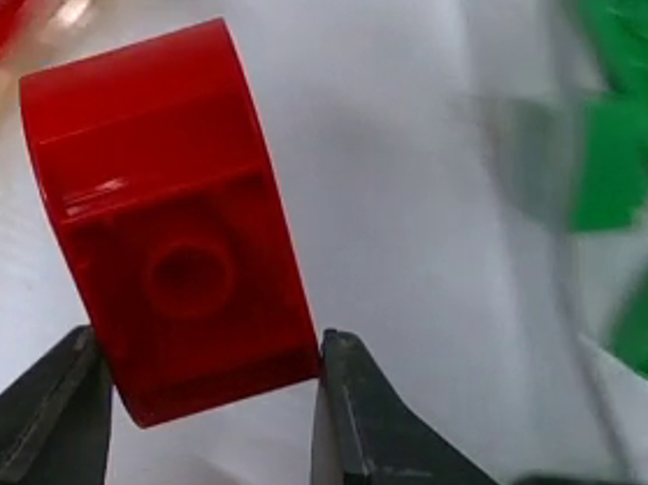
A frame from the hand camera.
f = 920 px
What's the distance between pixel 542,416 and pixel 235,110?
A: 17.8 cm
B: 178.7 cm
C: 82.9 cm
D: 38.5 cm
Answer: A: 17.8 cm
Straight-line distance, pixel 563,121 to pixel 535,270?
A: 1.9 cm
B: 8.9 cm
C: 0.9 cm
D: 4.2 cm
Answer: D: 4.2 cm
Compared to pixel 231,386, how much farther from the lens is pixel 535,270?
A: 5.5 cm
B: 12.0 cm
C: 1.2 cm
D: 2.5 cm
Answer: B: 12.0 cm
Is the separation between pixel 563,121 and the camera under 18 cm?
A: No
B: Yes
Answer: A: No
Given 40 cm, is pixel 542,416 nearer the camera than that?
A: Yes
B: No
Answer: A: Yes
